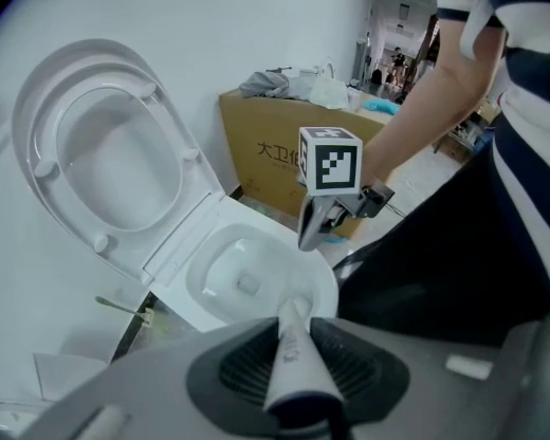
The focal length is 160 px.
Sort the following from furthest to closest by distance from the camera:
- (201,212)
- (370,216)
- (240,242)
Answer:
(240,242) → (201,212) → (370,216)

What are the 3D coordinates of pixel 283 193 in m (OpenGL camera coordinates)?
(0.051, 0.157, -0.920)

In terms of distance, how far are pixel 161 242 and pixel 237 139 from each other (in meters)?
0.633

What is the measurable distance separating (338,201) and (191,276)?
0.435 metres

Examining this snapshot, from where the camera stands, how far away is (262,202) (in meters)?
1.111

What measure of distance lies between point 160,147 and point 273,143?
1.565 ft

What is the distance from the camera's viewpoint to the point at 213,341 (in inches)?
2.57

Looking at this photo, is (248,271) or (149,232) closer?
(149,232)

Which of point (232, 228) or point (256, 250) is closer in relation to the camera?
point (232, 228)

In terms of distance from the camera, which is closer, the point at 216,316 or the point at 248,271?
the point at 216,316

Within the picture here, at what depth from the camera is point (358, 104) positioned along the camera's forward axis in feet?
1.703

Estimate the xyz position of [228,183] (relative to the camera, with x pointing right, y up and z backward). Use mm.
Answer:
(-293, 235, -1008)

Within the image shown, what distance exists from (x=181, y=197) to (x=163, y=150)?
0.430ft

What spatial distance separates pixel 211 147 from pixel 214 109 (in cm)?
18.8

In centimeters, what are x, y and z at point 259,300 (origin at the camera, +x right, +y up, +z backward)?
(-6.4, -31.4, -57.3)

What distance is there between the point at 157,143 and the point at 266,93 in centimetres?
44.8

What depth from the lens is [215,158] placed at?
2.743 feet

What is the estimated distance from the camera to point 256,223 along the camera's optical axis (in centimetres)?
47.8

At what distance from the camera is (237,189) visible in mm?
1101

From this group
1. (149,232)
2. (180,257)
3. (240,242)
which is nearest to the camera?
(149,232)

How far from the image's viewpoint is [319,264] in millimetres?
389

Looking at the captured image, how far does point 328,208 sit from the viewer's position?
0.210 m

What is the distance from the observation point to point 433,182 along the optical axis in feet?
3.876
